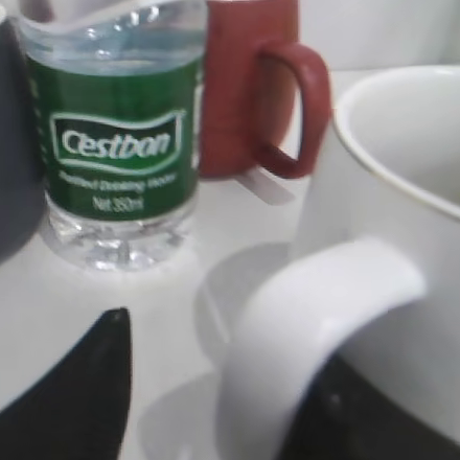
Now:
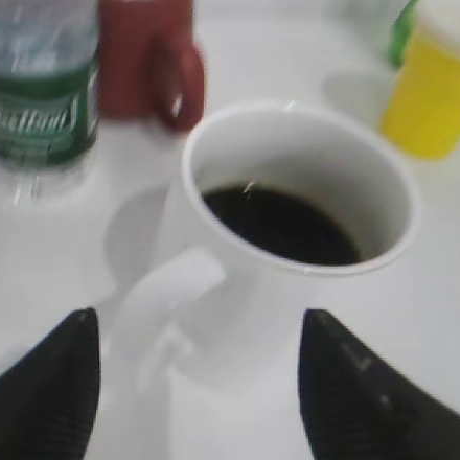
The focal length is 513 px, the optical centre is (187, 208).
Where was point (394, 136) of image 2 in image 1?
out of view
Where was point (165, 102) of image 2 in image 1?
[273, 142]
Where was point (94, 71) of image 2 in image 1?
[200, 83]
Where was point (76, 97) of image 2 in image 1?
[180, 117]
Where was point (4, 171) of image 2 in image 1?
[86, 229]
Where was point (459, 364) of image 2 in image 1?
out of view
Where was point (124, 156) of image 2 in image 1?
[227, 212]
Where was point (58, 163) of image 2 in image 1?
[155, 210]
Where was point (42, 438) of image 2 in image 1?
on the gripper
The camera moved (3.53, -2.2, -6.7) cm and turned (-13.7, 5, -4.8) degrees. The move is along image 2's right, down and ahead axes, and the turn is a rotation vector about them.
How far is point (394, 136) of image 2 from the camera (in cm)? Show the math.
Match in image 1: out of view, so can't triangulate
Depth by eye: about 33.0 cm
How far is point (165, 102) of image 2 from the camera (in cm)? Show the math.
Match in image 1: (273, 142)
Lens distortion: small
Corrected for the turn = (273, 142) rotated by (13.7, -5, 4.8) degrees = (242, 19)
Shift in y = 19 - 102 = -83 px
Pixels from centre = 19 - 208 = -189 px
Depth = (focal length * move down - pixels from centre * move ahead) / shift = (513 * (-2.2) - (-189) * (-6.7)) / (-83) = (-1128.6 - 1266.3) / (-83) = -2394.9 / (-83) = 28.9 cm
